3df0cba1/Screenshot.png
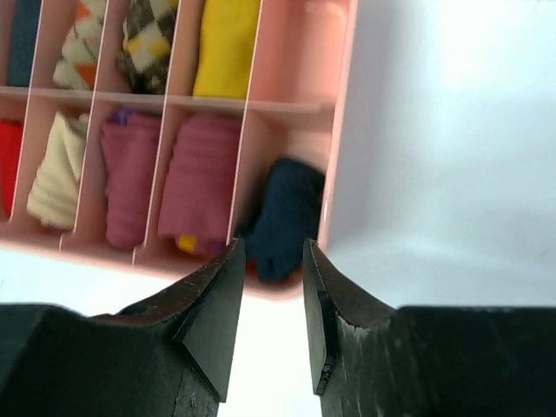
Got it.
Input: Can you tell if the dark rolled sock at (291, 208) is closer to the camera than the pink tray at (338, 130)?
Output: no
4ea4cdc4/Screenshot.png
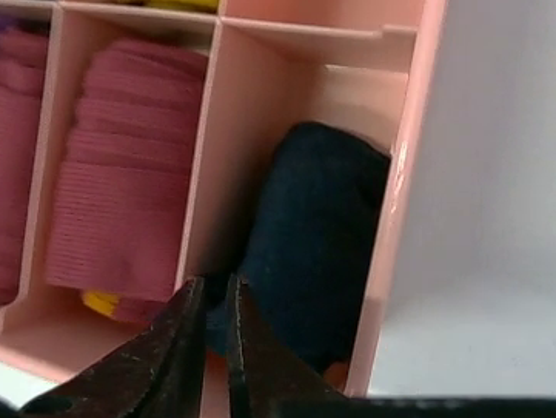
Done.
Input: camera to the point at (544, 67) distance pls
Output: Relative to the camera, the point at (544, 67) sits at a depth of 21 cm.
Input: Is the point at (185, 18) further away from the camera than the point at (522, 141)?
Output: no
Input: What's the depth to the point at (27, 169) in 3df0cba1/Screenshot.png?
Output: In camera coordinates, the point at (27, 169) in 3df0cba1/Screenshot.png has a depth of 26 cm.
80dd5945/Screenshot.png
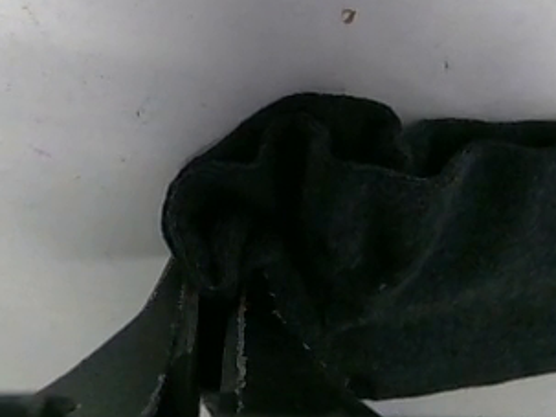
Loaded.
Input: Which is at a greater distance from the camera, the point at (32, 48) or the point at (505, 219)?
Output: In this photo, of the point at (32, 48) and the point at (505, 219), the more distant one is the point at (505, 219).
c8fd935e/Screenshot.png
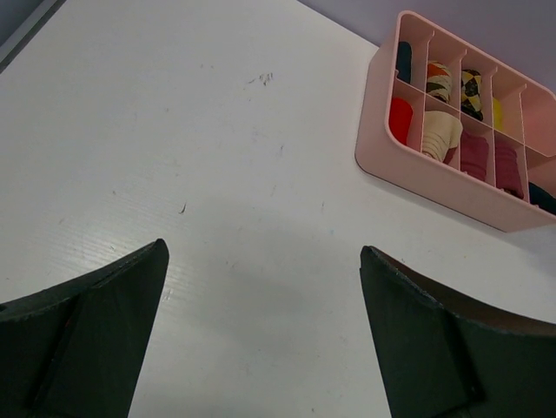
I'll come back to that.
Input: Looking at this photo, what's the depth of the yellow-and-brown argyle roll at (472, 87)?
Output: In this image, the depth of the yellow-and-brown argyle roll at (472, 87) is roughly 50 cm.
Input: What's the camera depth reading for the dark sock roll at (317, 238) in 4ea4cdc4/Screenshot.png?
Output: The camera's distance to the dark sock roll at (317, 238) in 4ea4cdc4/Screenshot.png comes out to 19 cm.
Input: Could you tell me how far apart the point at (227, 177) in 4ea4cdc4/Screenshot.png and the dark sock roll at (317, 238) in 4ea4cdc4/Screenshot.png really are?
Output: A straight line from the point at (227, 177) in 4ea4cdc4/Screenshot.png to the dark sock roll at (317, 238) in 4ea4cdc4/Screenshot.png would be 4 cm long.
